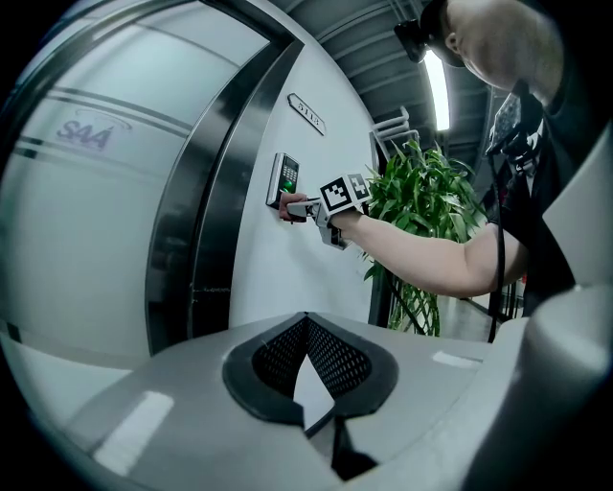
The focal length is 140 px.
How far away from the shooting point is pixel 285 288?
0.442 metres

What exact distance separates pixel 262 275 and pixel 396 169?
0.799 m

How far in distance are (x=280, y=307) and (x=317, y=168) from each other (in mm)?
572

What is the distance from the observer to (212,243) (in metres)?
0.266

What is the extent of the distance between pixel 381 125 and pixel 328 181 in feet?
7.329

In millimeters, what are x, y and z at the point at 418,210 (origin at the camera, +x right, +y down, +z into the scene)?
(494, -148, 547)

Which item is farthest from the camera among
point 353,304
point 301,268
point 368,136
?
point 368,136

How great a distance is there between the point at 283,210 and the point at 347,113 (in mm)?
1233

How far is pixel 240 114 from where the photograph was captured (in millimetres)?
305

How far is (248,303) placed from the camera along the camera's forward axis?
348mm

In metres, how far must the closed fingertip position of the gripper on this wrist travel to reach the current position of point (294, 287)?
0.374

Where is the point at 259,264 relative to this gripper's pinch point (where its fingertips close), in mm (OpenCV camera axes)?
(-140, 3, 271)

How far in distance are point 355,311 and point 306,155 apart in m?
0.887

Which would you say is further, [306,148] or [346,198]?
[306,148]

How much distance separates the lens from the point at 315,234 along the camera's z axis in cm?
56.3

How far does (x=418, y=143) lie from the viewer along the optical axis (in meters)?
1.665

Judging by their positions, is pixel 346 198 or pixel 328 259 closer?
pixel 346 198

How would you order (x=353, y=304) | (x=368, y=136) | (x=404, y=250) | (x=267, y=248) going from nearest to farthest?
(x=404, y=250), (x=267, y=248), (x=353, y=304), (x=368, y=136)

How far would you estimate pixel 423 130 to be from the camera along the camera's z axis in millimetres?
1694

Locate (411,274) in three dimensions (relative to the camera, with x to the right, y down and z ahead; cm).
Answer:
(19.8, 6.0, 23.8)

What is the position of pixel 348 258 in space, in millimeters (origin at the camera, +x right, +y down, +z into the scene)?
(218, 80, 757)

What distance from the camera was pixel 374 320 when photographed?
3.647 ft

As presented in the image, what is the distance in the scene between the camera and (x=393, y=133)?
1.633m

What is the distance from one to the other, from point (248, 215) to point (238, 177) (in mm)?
100

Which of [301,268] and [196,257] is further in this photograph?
[301,268]

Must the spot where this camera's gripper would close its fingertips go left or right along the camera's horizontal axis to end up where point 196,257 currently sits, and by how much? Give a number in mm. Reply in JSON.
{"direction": "left", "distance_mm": 226}

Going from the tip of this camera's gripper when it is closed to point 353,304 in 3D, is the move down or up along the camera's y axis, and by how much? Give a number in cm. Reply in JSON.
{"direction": "down", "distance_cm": 31.0}
